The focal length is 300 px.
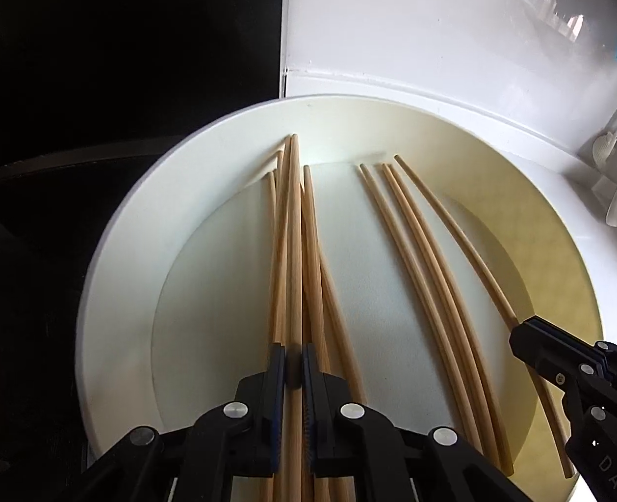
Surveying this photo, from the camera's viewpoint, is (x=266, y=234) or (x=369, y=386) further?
(x=266, y=234)

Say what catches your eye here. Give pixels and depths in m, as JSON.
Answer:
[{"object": "white bowl", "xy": [116, 263], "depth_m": 0.120}]

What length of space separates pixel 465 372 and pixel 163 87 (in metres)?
0.30

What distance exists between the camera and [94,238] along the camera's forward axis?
0.655 feet

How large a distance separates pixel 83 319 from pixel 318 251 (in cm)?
12.7

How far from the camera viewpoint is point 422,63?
0.861 ft

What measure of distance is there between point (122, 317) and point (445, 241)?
8.18 inches

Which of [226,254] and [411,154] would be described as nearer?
[226,254]

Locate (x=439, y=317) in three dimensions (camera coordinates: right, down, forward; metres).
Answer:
(0.080, 0.039, 0.168)

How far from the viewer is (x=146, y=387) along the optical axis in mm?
126

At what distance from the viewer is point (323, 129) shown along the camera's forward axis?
199mm

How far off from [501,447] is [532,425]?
0.130ft

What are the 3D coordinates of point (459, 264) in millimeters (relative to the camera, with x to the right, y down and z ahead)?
(107, 8, 194)

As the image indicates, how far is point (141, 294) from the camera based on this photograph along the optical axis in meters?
0.14

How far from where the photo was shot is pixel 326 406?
0.261 ft

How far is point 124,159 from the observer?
248mm

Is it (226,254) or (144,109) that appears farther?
(144,109)

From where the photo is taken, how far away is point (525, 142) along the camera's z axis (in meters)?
0.31
